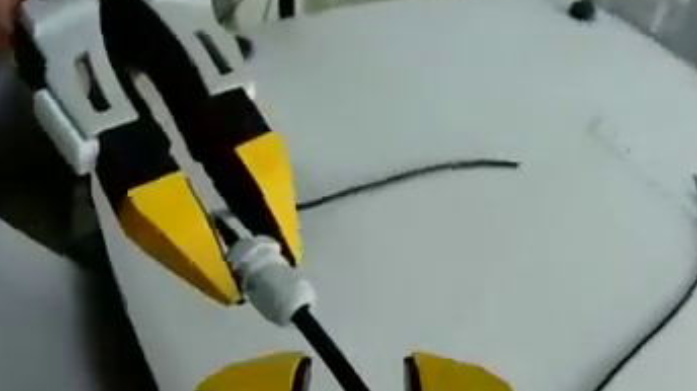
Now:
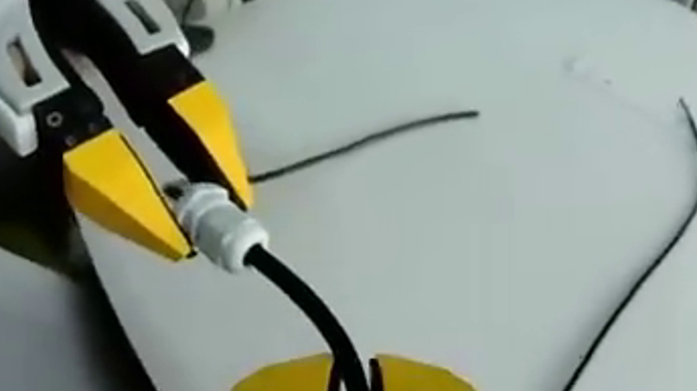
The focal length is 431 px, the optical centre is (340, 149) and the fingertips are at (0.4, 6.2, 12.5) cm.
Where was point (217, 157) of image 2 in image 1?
[275, 210]
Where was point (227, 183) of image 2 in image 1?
[281, 236]
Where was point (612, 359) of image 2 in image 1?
out of view
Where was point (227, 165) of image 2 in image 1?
[284, 218]
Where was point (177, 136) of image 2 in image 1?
[238, 184]
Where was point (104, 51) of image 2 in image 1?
[171, 82]
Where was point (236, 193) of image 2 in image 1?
[287, 247]
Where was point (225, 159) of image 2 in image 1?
[282, 212]
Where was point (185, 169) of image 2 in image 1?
[242, 217]
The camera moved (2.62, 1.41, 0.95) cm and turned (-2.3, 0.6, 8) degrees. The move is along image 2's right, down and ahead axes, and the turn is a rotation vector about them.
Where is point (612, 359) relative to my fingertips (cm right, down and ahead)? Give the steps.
In image 1: out of view, so can't triangulate
Depth by eye ~ 24.2 cm
Right of the camera ~ 20.0 cm
Down from the camera ~ 15.5 cm
Offset = (right, down, depth) - fingertips = (20.0, 15.5, 24.2) - (0.4, 6.2, 12.5) = (19.6, 9.3, 11.7) cm
Between the fingers? no
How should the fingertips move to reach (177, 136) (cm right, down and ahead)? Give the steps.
In image 1: (238, 184)
Lens distortion: too large to triangulate
Depth by eye ~ 15.0 cm
Right of the camera ~ -6.0 cm
Down from the camera ~ -0.5 cm
Offset = (right, down, depth) - fingertips = (-6.0, -0.5, 15.0) - (0.4, 6.2, 12.5) = (-6.4, -6.7, 2.5) cm
Between the fingers? no
